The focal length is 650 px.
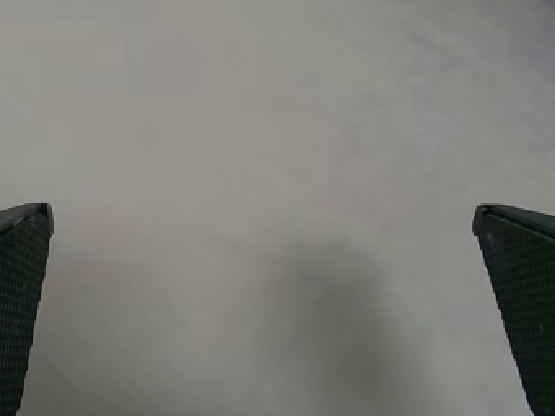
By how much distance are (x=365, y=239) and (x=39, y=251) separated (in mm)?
77

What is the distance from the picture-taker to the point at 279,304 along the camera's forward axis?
135 millimetres

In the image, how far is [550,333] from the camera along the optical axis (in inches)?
3.47

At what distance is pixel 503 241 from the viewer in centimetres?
10.1

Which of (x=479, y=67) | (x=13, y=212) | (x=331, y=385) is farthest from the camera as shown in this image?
(x=479, y=67)

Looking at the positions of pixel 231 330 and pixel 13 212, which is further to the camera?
pixel 231 330

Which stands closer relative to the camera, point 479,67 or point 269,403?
point 269,403

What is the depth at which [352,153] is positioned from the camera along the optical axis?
0.17 metres

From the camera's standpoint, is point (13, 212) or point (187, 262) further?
point (187, 262)

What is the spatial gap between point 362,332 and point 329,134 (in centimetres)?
5.6

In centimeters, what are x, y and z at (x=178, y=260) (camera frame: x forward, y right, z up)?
(13.6, -2.1, -1.1)

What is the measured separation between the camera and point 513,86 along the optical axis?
7.93 inches

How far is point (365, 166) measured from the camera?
0.16m

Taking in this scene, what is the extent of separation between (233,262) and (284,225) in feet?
0.05

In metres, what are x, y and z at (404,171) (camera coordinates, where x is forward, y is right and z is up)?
(0.164, 0.031, 0.009)

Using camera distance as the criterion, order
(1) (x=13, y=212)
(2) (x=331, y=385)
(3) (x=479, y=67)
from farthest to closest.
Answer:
(3) (x=479, y=67), (2) (x=331, y=385), (1) (x=13, y=212)

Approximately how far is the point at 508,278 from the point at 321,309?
4.5 cm

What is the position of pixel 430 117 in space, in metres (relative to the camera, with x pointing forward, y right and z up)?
(0.181, 0.041, 0.025)

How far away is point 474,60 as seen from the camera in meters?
0.20

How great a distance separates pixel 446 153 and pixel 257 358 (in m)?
0.08

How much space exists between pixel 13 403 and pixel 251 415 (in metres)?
0.05

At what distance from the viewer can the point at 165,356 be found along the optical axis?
122 mm

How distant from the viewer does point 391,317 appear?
137mm
